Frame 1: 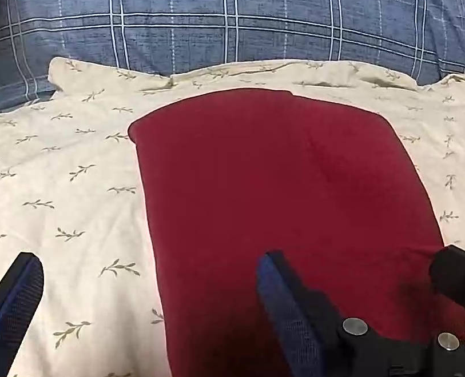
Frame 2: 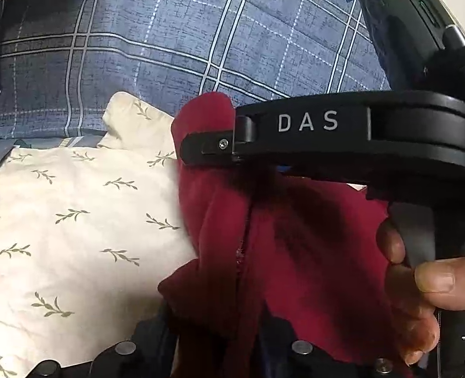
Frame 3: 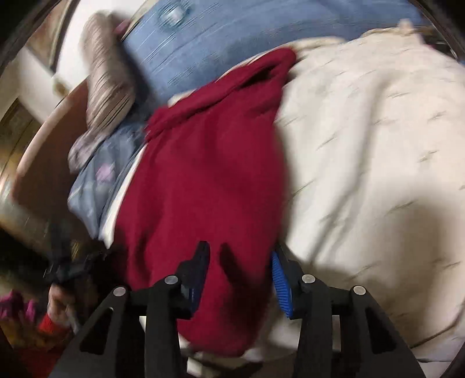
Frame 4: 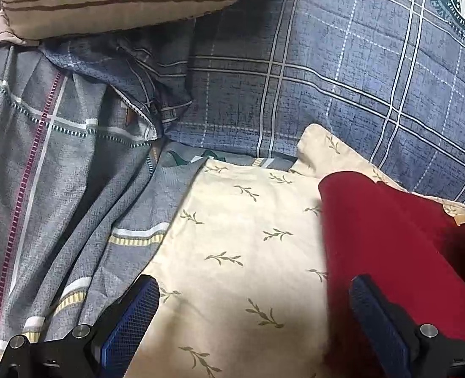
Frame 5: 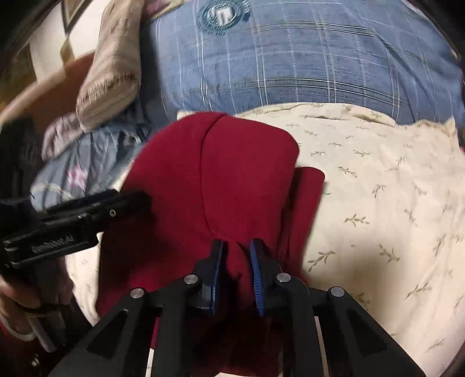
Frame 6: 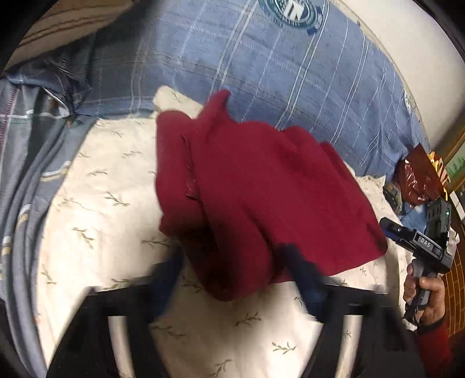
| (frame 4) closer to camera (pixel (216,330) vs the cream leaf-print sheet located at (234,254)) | pixel (216,330) |
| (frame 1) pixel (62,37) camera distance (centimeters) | 42.1 |
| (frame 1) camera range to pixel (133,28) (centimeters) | 44.3 |
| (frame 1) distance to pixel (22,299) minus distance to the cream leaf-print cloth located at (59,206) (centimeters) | -19.1 |
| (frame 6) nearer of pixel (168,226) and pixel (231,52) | pixel (168,226) |
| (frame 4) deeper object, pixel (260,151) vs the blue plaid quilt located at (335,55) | pixel (260,151) |
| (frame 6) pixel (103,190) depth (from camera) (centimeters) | 13.8 |
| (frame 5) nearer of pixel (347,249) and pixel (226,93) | pixel (347,249) |
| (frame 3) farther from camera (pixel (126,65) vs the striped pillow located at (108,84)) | pixel (126,65) |
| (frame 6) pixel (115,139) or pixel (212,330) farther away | pixel (115,139) |
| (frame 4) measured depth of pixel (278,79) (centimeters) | 28.6 |
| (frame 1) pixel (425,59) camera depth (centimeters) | 57.2 |
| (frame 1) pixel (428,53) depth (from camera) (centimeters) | 56.8 |
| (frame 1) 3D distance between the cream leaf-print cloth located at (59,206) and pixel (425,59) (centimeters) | 65.2 |
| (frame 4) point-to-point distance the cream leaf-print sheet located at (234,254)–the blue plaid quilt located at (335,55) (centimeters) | 25.0 |
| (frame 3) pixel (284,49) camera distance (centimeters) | 24.0 |
